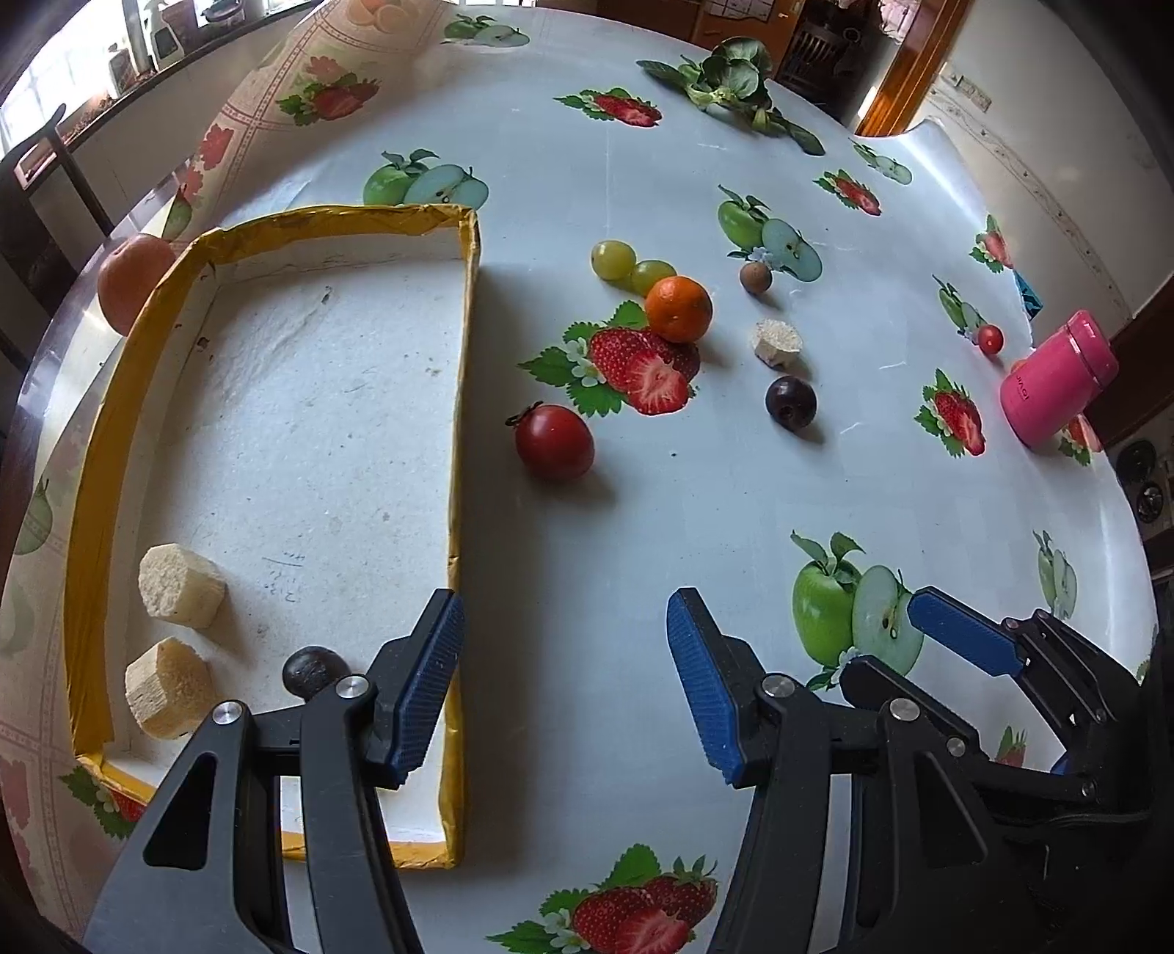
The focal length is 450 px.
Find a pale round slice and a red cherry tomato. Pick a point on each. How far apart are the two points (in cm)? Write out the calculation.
Pale round slice: at (181, 588), depth ≈ 12.5 cm
Red cherry tomato: at (552, 439), depth ≈ 17.7 cm
Offset in the image plane ≈ 15.5 cm
Depth offset = 17.7 - 12.5 = 5.2 cm
Straight-line distance = √(offset in the image plane² + depth offset²) = √(15.5² + 5.2²) = 16.3 cm
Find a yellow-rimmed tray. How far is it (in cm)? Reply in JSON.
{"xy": [279, 422], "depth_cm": 19.0}
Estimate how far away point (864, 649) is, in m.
0.171
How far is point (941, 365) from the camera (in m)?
0.260
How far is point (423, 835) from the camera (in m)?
0.129
